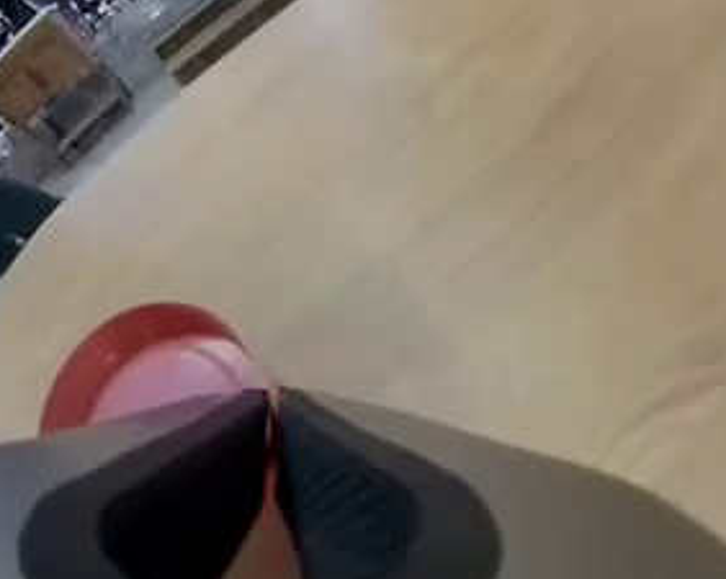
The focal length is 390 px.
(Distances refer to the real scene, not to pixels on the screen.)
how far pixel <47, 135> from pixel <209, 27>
116.0 centimetres
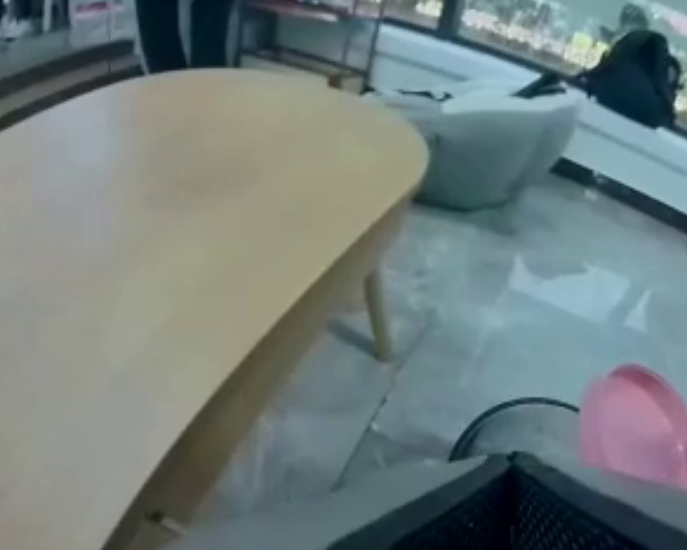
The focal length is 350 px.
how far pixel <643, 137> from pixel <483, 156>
79.6 centimetres
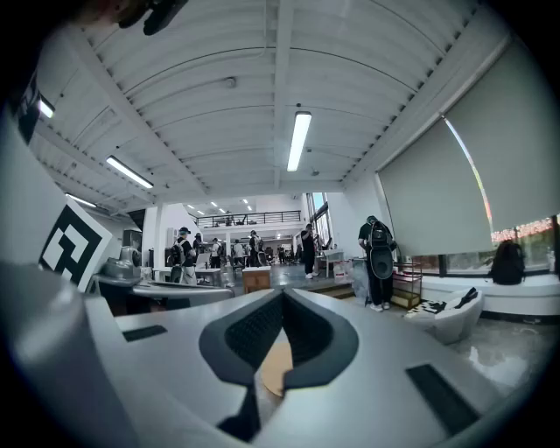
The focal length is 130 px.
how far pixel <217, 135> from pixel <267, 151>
86.6 centimetres
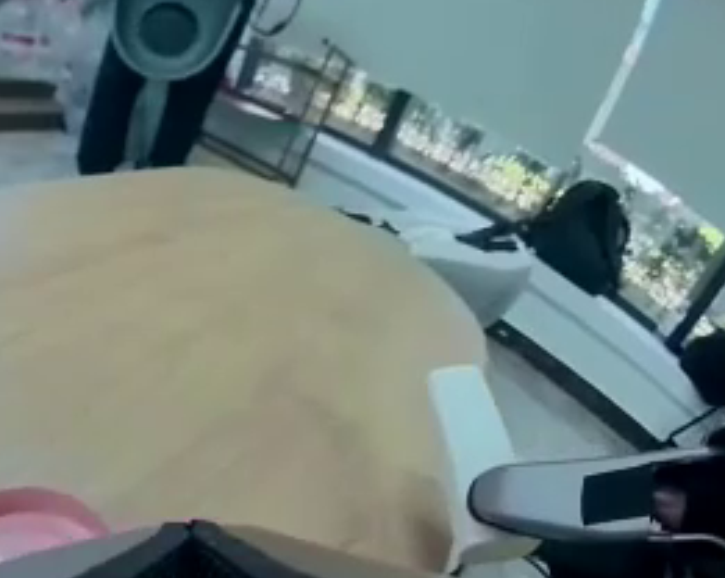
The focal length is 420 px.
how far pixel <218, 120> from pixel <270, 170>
44.3 centimetres
